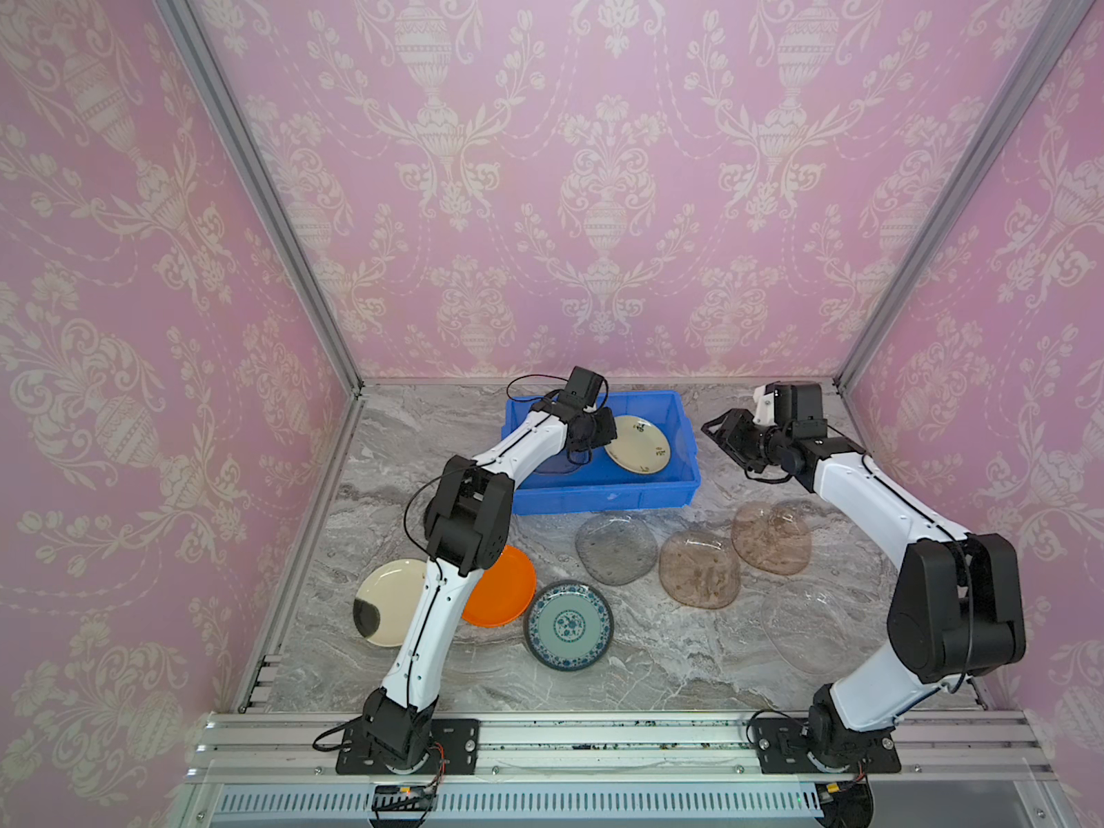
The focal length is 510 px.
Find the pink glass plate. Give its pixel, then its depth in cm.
(768, 538), 97.6 cm
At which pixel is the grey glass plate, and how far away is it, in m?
(617, 548), 0.961 m
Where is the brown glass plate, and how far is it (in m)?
(700, 568), 0.936 m
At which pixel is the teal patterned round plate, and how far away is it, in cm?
(569, 626), 86.6 cm
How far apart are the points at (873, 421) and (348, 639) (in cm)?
117.2
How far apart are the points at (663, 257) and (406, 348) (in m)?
0.621
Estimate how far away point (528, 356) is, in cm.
121.9
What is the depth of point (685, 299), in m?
1.088
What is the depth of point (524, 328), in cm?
115.9
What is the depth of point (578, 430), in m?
0.838
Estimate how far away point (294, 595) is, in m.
0.930
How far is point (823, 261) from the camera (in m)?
1.023
